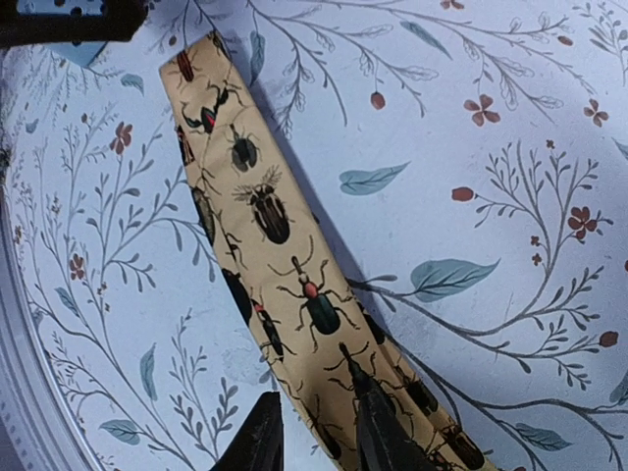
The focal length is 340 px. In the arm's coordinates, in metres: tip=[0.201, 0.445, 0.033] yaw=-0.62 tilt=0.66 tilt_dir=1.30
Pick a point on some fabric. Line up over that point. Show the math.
Fabric: at (299, 308)
Where the gripper would land: (330, 391)
Error right in the picture: about -0.010 m
Error up in the picture: about 0.030 m
Picture right, in the arm's axes = (cos(yaw), sin(yaw)) = (cos(-0.62), sin(-0.62)) = (0.814, -0.581)
Picture up, in the arm's axes = (-sin(yaw), cos(yaw)) = (0.581, 0.814)
Move = error right * picture right + error up * picture up = -0.010 * (0.814, -0.581) + 0.030 * (0.581, 0.814) = (0.009, 0.030) m
Target = tip + move = (0.201, 0.445) + (0.009, 0.030) = (0.210, 0.475) m
Length of the move = sqrt(0.009^2 + 0.030^2) = 0.031 m
Already lined up (within 0.02 m)? 0.031 >= 0.02, so no
